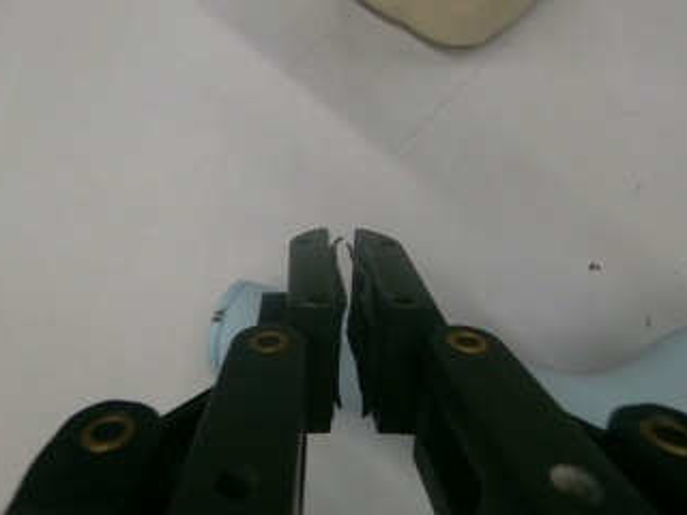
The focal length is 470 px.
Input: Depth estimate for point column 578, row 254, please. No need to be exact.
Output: Roughly 6 in.
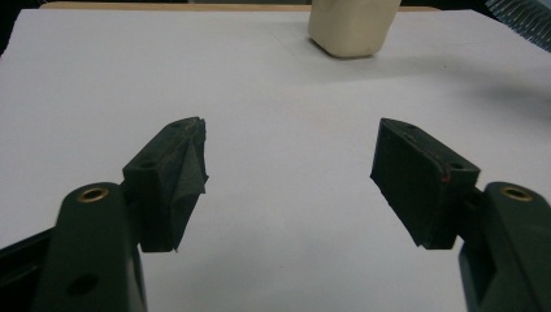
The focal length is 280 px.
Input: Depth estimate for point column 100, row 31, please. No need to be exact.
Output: Roughly 13 in.
